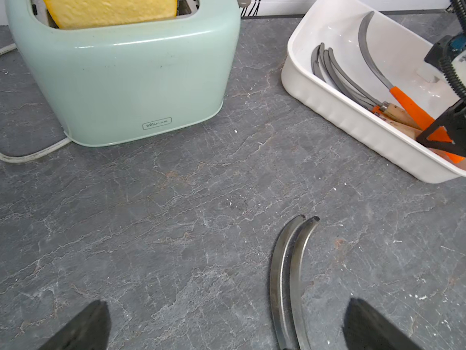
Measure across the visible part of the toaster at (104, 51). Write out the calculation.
Real size ≈ 20.5 cm
Edge pixels: (22, 57), (236, 43)
Size in the image = √((236 − 22)² + (57 − 43)²) = 214 px
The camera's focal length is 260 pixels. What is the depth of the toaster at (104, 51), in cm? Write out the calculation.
Distance = focal length × real size / size in the image = 260 × 20.5 / 214 = 24.9 cm
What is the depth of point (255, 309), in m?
0.313
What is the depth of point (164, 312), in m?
0.293
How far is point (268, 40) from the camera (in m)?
0.514
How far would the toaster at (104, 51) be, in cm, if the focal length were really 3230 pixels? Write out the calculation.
Distance = focal length × real size / size in the image = 3230 × 20.5 / 214 = 309.4 cm
